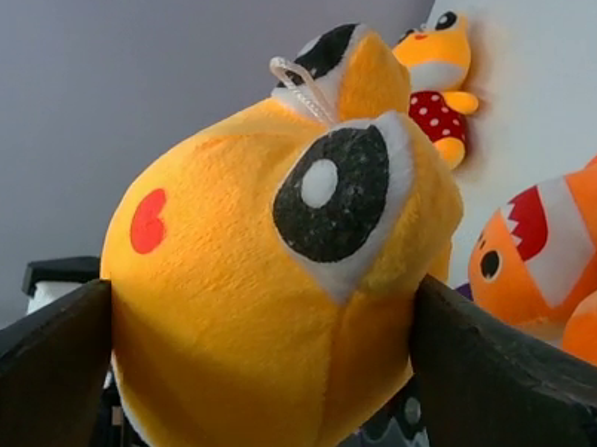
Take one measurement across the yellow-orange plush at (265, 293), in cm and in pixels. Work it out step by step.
Real size: about 6.9 cm
Opposite edges: (113, 293), (413, 293)
Size in the image = 413 - 113 = 300 px
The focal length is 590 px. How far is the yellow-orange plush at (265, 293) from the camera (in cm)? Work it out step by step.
Distance from the camera = focal length * real size / size in the image = 590 * 6.9 / 300 = 13.6 cm
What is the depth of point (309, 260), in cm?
12.2
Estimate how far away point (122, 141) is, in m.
0.82
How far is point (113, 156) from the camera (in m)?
0.82
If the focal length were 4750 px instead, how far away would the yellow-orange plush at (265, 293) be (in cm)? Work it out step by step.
Distance from the camera = focal length * real size / size in the image = 4750 * 6.9 / 300 = 109.2 cm
